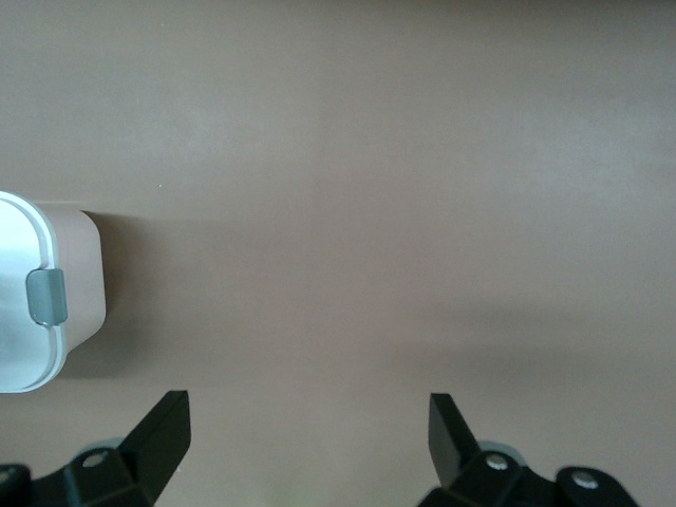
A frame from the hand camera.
Would you say the lid @ x=34, y=314 is less than 0.2 meters from the gripper's fingertips? Return a boolean. Answer: False
